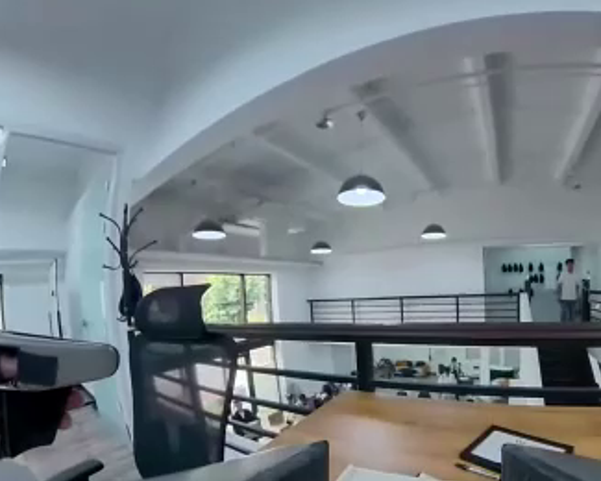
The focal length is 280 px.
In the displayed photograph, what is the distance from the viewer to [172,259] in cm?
571.8

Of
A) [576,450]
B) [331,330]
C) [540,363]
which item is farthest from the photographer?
[540,363]

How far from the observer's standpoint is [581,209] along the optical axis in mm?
3821

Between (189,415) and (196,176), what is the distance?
523.8 centimetres

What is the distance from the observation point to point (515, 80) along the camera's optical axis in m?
2.697

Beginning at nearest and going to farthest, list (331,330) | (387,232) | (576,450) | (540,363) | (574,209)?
(576,450), (331,330), (540,363), (574,209), (387,232)

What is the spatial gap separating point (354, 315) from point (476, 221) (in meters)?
3.869

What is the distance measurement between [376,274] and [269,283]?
2.910 m

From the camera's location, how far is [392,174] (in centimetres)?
545.2

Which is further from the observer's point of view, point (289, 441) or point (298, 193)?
point (298, 193)

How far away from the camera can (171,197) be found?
5747mm

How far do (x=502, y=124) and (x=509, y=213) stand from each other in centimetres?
221.0

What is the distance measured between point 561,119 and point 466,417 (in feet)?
15.324

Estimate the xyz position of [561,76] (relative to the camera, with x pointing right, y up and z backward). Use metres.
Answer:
(2.780, 2.255, -2.296)

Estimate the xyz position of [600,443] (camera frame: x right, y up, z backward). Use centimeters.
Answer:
(58.1, -39.9, -24.0)

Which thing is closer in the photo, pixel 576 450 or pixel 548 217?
pixel 576 450

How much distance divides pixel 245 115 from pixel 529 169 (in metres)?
5.413

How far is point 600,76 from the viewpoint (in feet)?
6.019

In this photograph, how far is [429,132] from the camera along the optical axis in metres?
4.204

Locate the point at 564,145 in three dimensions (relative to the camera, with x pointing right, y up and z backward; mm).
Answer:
(4161, 1972, -3366)

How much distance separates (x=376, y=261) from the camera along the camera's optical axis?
22.426 ft

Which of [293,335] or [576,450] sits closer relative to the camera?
[576,450]

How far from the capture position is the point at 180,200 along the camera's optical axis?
5.847 meters
